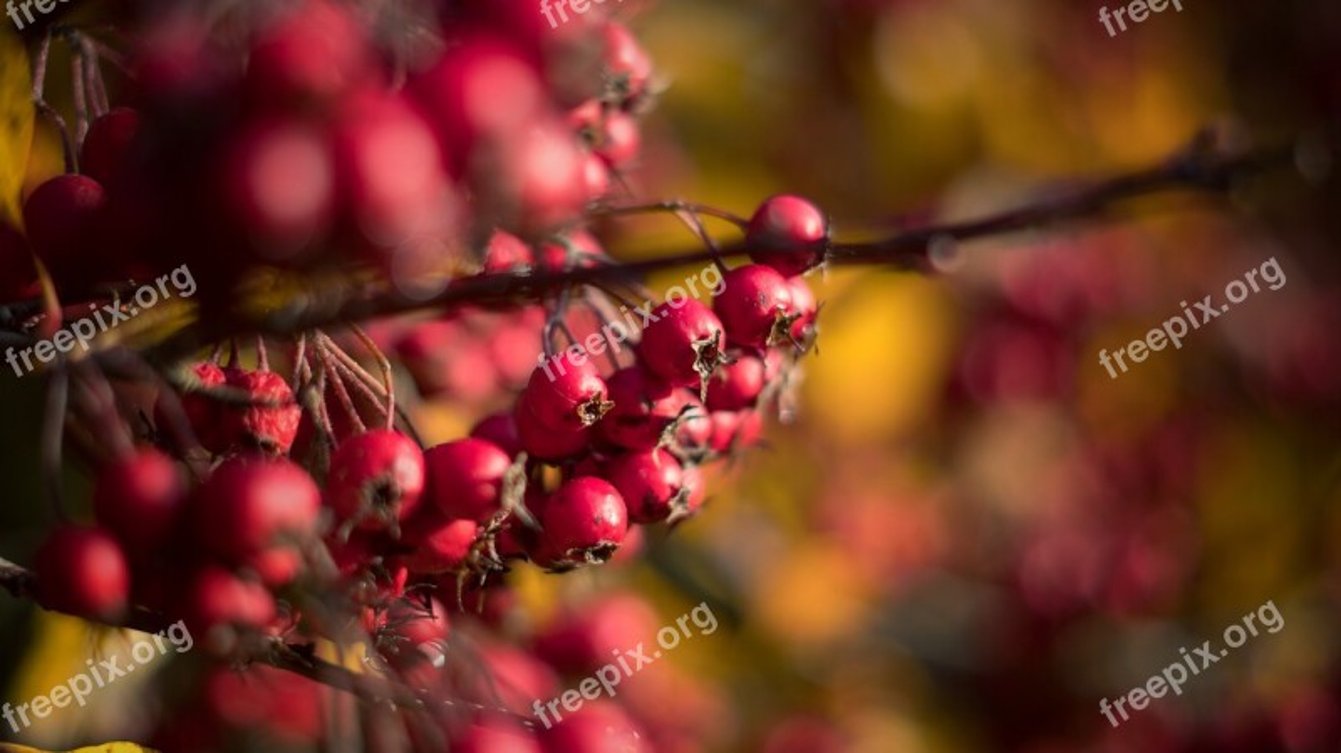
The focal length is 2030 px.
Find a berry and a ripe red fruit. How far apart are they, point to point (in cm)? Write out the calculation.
Berry: pixel (255, 505), depth ≈ 14.7 cm
Ripe red fruit: pixel (391, 170), depth ≈ 13.6 cm
Difference in the image plane ≈ 2.6 cm
Depth difference = 14.7 - 13.6 = 1.1 cm
Distance = √(difference in the image plane² + depth difference²) = √(2.6² + 1.1²) = 2.8 cm
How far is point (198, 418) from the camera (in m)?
0.163
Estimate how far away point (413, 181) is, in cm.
13.7
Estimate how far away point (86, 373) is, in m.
0.149
